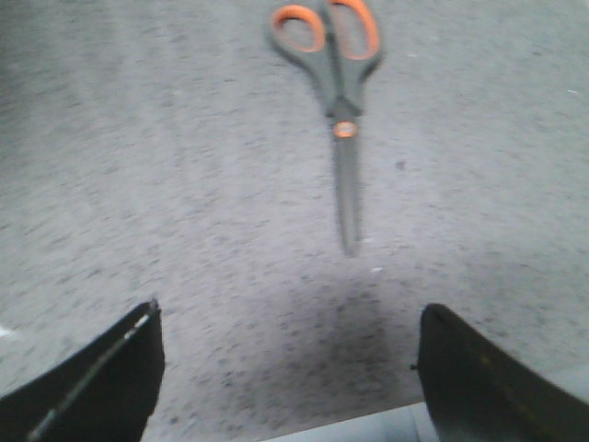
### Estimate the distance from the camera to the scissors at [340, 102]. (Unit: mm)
Somewhere near 293 millimeters.

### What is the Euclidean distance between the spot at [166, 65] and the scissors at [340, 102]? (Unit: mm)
Roughly 118 millimeters in a straight line.

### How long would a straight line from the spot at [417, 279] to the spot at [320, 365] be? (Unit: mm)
roughly 74 millimeters

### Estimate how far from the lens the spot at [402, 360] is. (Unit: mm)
Roughly 240 millimeters from the viewpoint.

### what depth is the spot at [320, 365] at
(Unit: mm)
It's about 235 millimeters away.

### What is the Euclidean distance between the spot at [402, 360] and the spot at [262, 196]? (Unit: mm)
Roughly 120 millimeters in a straight line.

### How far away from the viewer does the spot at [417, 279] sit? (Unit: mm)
Its depth is about 259 millimeters.

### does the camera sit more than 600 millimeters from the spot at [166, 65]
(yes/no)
no

